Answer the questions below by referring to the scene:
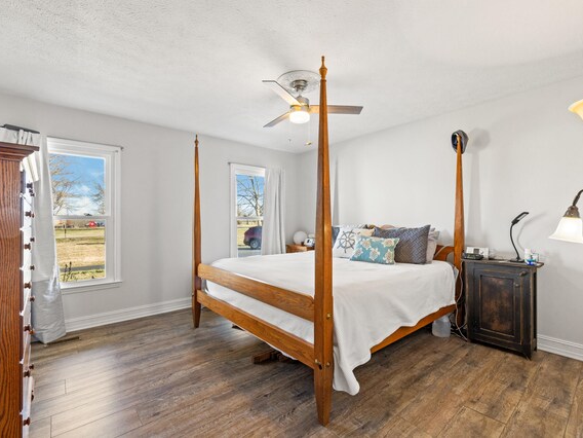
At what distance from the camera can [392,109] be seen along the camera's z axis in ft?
11.0

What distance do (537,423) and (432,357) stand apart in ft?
2.89

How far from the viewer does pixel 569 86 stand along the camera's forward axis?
2691 mm

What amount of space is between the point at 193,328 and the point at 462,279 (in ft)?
9.64

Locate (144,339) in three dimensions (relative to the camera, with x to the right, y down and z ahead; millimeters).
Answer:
(-1497, 1225, 2962)

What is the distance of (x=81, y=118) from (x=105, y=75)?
1122 millimetres

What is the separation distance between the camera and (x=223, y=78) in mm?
2574

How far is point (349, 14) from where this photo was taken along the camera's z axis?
1.79 metres

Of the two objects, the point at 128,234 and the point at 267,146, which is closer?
the point at 128,234

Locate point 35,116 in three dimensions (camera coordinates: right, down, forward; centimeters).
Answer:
(-267, -107, 302)

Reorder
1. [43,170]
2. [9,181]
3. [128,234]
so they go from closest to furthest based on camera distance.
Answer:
[9,181] < [43,170] < [128,234]

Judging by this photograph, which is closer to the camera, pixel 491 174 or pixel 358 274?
pixel 358 274

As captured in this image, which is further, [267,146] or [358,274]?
[267,146]

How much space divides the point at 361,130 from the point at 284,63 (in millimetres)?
2064

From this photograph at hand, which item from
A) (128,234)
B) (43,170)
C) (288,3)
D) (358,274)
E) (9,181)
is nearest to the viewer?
(9,181)

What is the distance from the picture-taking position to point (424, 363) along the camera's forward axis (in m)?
2.53

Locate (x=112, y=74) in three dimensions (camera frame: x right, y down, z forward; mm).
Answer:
(-1529, -1230, 2483)

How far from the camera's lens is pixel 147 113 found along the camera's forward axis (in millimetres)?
3406

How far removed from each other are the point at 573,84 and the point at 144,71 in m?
3.75

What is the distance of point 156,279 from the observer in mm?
3834

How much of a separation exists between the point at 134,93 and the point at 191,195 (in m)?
1.55

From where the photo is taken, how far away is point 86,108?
3.24 m

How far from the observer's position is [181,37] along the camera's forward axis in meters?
1.99
